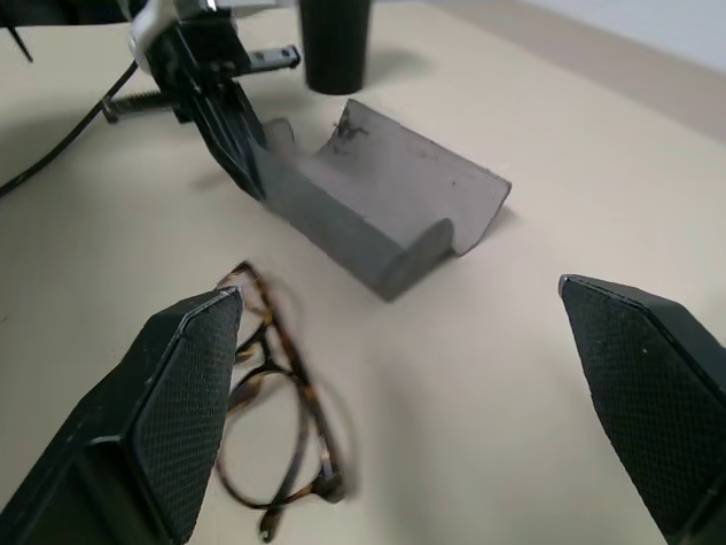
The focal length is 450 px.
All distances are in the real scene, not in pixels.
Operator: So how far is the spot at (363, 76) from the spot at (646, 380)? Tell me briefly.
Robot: Roughly 0.431m.
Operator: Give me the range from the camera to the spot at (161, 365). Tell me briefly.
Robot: Somewhere near 0.064m.
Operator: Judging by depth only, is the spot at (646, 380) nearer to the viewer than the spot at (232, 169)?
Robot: Yes
